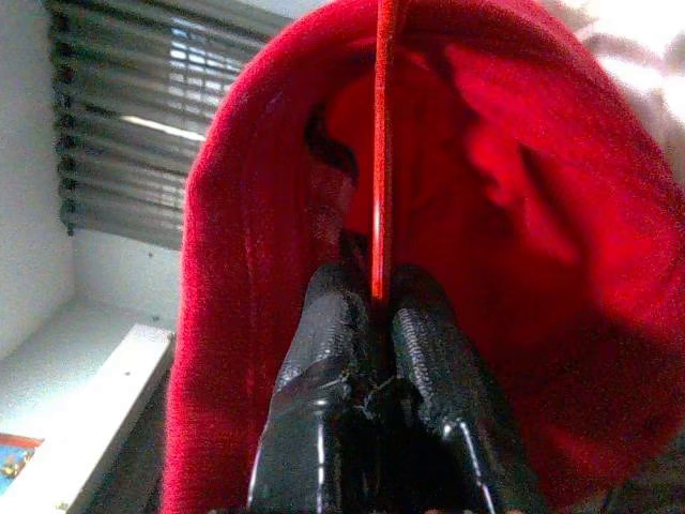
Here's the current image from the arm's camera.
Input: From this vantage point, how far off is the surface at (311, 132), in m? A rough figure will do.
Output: The depth is 0.12 m.
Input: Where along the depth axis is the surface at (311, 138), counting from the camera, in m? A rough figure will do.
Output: About 0.12 m from the camera.
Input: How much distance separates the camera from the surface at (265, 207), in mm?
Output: About 118 mm from the camera.
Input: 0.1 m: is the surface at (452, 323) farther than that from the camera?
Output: no
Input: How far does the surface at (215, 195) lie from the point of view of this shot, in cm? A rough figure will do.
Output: Maybe 11 cm.
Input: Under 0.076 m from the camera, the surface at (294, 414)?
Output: yes
